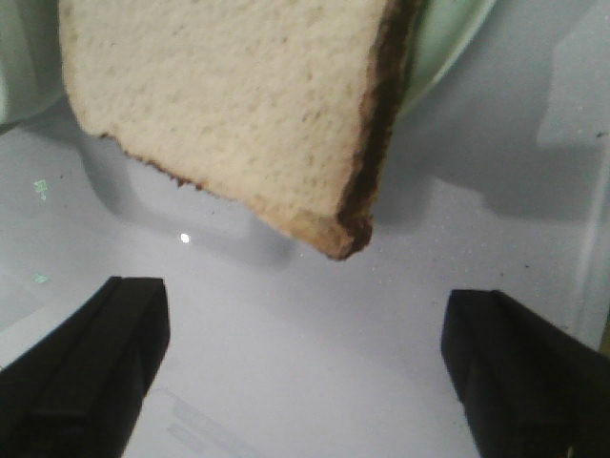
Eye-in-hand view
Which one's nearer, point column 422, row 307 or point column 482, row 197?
point column 482, row 197
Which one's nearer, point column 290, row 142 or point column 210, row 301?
point column 290, row 142
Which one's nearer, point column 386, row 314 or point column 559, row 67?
point column 559, row 67
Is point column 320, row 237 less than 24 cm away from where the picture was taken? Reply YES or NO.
YES
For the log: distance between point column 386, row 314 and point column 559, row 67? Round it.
11 cm
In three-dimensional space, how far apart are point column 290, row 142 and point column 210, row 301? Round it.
16 cm
